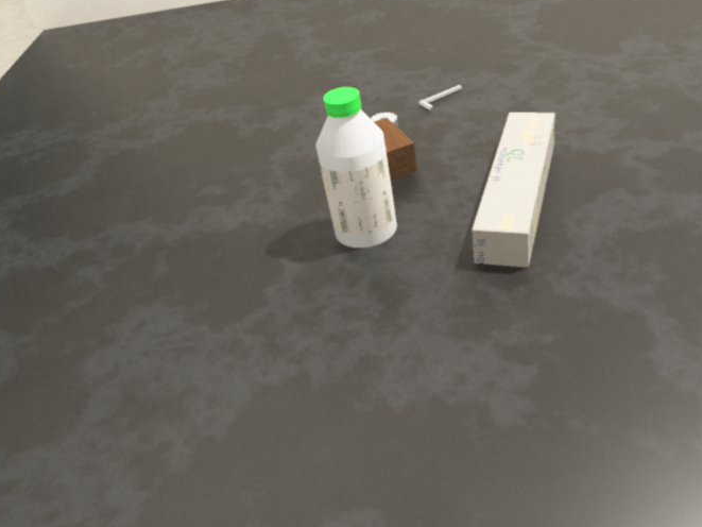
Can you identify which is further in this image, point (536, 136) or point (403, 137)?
point (403, 137)

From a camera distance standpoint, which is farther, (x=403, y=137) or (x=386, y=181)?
(x=403, y=137)

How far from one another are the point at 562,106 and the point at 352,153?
32.8cm

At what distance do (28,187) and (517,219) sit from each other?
1.949ft

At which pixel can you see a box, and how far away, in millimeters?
(514, 191), 625 millimeters

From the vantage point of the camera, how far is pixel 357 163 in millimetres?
604

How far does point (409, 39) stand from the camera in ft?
3.369

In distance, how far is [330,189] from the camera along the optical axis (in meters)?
0.632

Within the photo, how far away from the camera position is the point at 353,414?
0.509m

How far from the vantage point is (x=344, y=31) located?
3.588 feet

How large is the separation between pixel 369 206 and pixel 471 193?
0.406 feet

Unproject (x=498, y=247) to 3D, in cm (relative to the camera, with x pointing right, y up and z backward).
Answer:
(12.5, 1.4, -59.6)

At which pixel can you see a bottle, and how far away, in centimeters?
(355, 172), 60.9 centimeters

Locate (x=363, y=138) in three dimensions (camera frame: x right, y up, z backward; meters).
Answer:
(0.011, 0.106, -0.600)

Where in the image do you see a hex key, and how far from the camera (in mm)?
(438, 97), 863 mm

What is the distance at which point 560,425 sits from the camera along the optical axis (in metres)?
0.473

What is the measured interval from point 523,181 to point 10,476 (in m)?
0.476

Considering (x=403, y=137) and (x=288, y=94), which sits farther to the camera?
(x=288, y=94)

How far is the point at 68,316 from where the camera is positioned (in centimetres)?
65.2

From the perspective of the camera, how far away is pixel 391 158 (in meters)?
0.728
